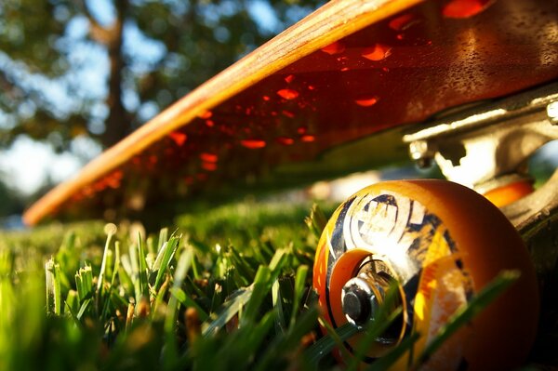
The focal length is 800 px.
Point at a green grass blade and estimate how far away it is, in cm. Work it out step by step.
Pixel: (105, 255)
Edges: (99, 294), (112, 224)
Span in the image = √((112 - 99)² + (294 - 224)²) = 71 px
Real span ≈ 2.2 cm
Distance from the camera = focal length × real span / span in the image = 800 × 2.2 / 71 = 24.8 cm
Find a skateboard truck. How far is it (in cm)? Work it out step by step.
Pixel: (495, 150)
Edges: (405, 135), (556, 174)
Span in the image = √((556 - 405)² + (174 - 135)²) = 156 px
Real span ≈ 5.1 cm
Distance from the camera = focal length × real span / span in the image = 800 × 5.1 / 156 = 26.2 cm
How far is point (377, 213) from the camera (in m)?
0.20
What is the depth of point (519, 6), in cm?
18.6
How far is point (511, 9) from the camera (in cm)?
18.7
